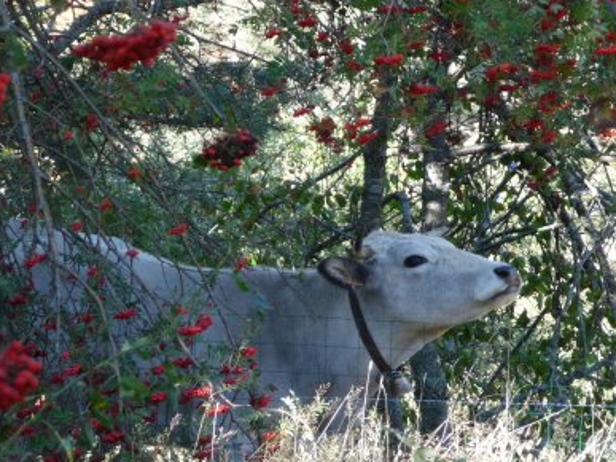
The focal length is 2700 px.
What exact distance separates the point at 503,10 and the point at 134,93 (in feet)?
6.88

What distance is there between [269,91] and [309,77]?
1.90m

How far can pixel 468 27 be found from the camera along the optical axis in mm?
13490

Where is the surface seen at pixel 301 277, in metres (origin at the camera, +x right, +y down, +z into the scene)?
(-0.04, 0.27, 15.35)

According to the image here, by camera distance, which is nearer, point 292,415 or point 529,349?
point 292,415

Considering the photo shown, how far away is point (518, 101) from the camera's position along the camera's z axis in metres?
17.1

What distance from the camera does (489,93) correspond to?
15.2m

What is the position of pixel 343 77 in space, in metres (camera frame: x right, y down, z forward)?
(0.20, -0.88, 15.39)

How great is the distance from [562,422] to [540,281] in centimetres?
372

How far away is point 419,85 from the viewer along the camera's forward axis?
1384 cm

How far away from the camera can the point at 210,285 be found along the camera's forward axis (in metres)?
10.9

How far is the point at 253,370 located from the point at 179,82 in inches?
110

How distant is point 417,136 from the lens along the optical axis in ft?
48.5

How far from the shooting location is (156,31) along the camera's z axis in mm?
5847

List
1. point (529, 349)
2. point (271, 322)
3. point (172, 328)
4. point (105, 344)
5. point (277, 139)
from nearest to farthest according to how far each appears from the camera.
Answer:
point (172, 328) < point (105, 344) < point (271, 322) < point (529, 349) < point (277, 139)

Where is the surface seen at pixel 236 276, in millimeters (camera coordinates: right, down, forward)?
(-264, 167, 9943)

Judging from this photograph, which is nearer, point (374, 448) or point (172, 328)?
point (172, 328)

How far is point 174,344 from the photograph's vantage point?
34.9 ft

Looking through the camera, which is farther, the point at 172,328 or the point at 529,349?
the point at 529,349

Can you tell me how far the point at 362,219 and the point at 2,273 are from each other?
7.06 m

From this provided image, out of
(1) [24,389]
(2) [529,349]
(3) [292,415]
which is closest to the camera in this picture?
(1) [24,389]

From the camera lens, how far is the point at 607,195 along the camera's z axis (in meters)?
16.4

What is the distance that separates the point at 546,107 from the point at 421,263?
215 centimetres
